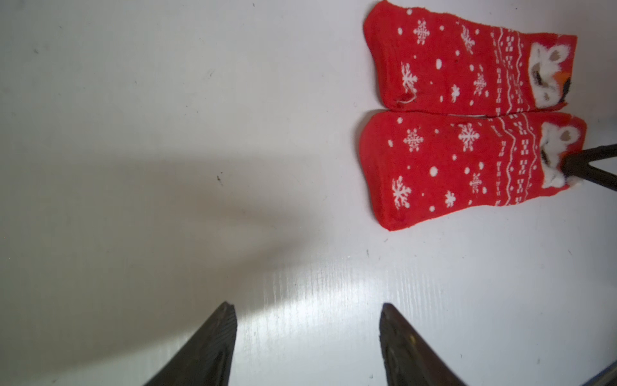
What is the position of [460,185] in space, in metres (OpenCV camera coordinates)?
(0.128, -0.004, 0.179)

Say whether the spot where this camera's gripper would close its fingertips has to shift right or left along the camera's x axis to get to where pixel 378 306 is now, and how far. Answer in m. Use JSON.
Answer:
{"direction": "right", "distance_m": 0.053}

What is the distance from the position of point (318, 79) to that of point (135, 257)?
147mm

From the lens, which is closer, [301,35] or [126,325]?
[126,325]

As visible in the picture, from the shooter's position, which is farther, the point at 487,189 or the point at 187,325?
the point at 487,189

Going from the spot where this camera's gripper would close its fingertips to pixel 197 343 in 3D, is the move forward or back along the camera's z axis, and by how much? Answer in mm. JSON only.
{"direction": "back", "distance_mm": 25}

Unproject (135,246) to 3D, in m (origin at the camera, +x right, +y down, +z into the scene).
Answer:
(-0.090, 0.027, 0.113)

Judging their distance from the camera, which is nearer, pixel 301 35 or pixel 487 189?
pixel 301 35

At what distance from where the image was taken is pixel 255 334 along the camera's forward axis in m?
0.132

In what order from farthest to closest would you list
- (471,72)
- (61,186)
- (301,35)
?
(471,72)
(301,35)
(61,186)

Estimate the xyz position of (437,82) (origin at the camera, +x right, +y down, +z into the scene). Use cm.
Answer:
(10.6, -8.3, 17.6)

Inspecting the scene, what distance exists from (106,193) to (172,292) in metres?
0.059

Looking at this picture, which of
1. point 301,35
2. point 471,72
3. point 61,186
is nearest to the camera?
point 61,186

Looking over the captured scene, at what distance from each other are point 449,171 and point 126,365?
0.785 ft

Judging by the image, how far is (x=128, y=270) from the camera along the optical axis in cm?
11.2

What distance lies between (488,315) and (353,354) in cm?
14.2

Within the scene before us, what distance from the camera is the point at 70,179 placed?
0.343 feet

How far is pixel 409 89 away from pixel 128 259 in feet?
0.687

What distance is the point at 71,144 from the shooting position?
0.105 meters

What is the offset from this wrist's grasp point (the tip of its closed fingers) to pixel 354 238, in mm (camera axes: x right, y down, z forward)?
(34, -18, 60)

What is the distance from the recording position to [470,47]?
0.193 metres

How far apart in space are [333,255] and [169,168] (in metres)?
0.112

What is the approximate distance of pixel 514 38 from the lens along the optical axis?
0.212 m

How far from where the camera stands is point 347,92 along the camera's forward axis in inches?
6.11

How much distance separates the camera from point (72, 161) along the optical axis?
10.5 centimetres

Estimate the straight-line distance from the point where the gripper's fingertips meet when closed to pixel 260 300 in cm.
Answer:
4.9

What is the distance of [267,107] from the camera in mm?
136
